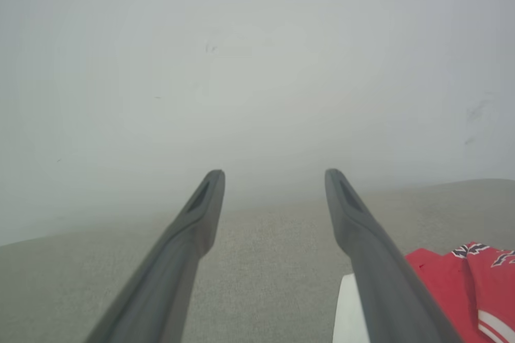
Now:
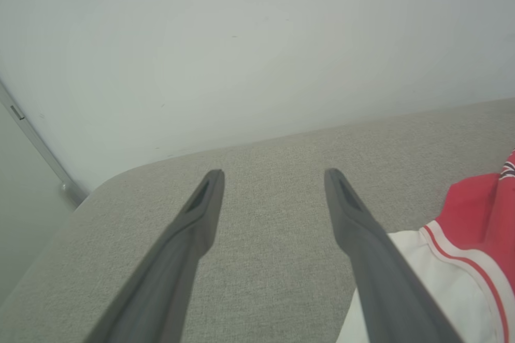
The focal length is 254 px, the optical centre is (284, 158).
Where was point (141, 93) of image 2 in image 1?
[33, 143]
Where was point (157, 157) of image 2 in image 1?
[44, 217]
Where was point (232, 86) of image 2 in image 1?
[150, 148]
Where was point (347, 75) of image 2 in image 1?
[277, 150]
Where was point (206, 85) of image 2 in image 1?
[119, 144]
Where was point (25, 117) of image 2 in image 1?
out of view
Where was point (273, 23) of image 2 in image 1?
[205, 92]
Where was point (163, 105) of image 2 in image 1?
[61, 160]
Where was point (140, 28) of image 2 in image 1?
[43, 72]
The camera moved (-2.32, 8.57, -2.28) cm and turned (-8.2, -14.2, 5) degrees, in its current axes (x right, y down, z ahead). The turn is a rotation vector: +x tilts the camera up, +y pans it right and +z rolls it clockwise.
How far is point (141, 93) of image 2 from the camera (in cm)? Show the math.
Same point in image 1: (33, 143)
Lens distortion: too large to triangulate
Depth ≈ 57.5 cm
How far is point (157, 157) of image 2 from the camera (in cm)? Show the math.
Same point in image 1: (44, 217)
Lens distortion: too large to triangulate
Depth ≈ 66.9 cm
